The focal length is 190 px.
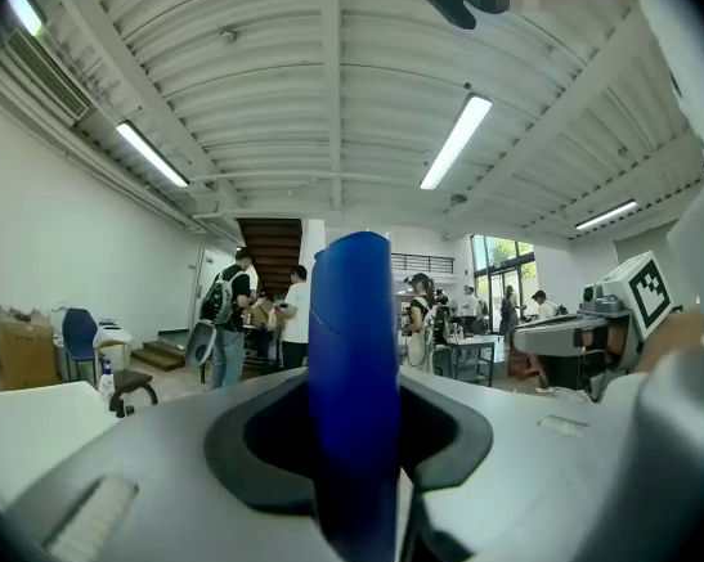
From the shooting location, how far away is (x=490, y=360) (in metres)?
2.48

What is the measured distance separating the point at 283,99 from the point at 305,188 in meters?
1.43

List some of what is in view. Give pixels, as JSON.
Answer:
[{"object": "blue plastic bottle", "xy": [354, 381]}]

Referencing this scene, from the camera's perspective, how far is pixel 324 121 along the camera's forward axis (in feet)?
4.97

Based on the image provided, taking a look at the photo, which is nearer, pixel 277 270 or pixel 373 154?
pixel 373 154

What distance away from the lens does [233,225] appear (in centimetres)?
344.9

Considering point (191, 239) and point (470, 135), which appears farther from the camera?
point (191, 239)

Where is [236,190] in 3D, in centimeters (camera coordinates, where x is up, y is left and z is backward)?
(141.6, 184.2, -262.5)

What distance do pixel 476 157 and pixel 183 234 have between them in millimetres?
5263

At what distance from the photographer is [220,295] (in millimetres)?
1675

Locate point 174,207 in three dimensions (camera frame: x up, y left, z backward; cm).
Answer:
(131.6, 328.4, -268.7)

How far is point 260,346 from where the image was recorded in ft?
8.96

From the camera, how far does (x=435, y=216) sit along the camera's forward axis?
305.2cm

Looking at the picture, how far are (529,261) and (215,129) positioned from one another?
7631 mm

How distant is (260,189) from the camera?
268.0cm

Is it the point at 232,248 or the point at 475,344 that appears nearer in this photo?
the point at 475,344

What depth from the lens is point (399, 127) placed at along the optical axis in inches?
60.47

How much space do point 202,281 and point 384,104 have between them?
5.03 meters
